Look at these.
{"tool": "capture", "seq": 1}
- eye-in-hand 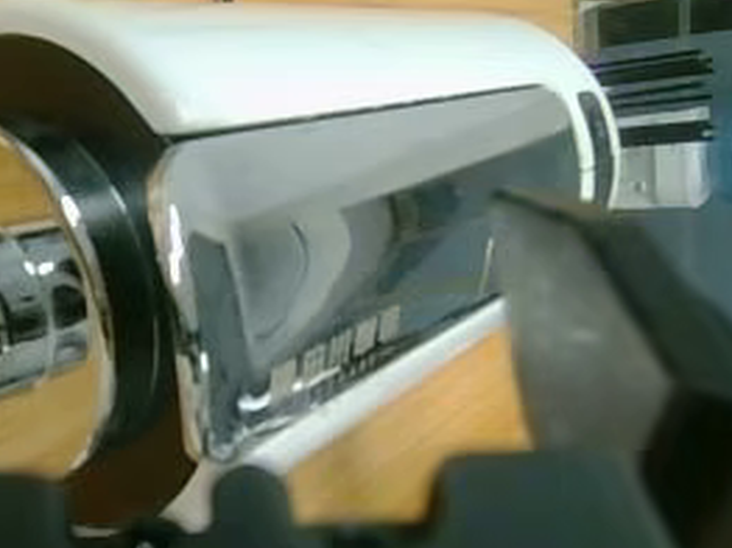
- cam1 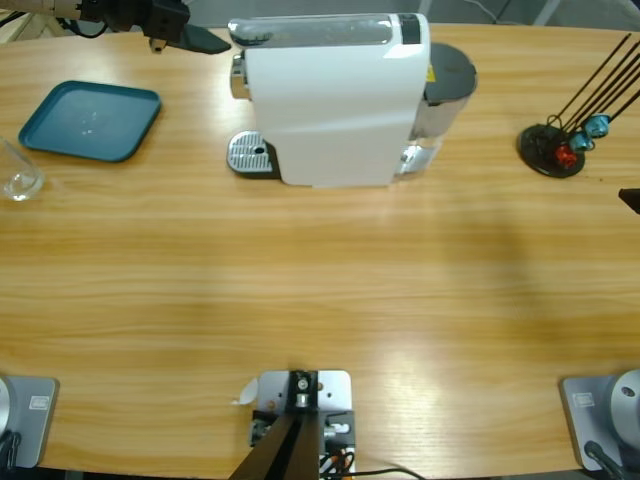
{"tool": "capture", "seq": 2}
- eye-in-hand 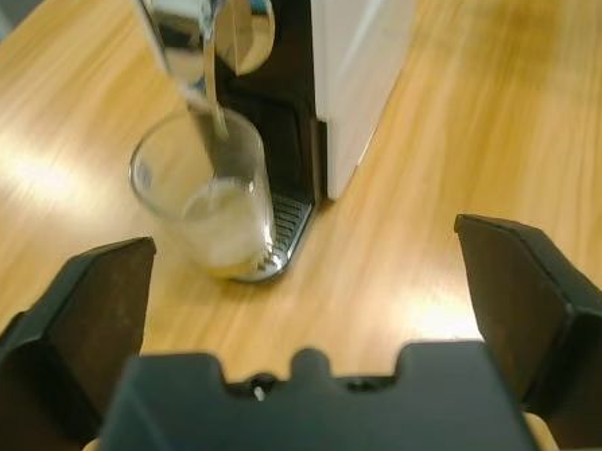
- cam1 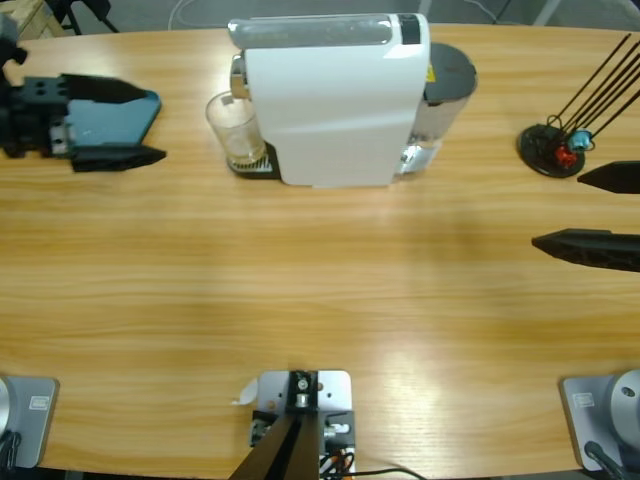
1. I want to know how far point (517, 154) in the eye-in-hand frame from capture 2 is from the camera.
About 34.3 cm
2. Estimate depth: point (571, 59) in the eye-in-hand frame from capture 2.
About 39.5 cm
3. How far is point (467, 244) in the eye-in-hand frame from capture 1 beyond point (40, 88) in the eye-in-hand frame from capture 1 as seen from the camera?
About 5.2 cm
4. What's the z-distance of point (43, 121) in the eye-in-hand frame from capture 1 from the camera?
About 13.2 cm
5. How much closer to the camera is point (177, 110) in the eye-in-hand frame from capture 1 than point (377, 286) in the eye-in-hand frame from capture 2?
16.6 cm
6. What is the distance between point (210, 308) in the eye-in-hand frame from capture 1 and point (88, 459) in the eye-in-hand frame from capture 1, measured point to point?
About 3.6 cm
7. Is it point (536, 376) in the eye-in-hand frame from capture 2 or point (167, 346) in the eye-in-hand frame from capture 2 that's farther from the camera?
Point (167, 346) in the eye-in-hand frame from capture 2
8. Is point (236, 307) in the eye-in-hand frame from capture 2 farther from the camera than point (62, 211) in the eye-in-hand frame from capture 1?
Yes
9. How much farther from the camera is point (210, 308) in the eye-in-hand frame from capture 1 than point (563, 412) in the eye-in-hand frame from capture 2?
4.5 cm
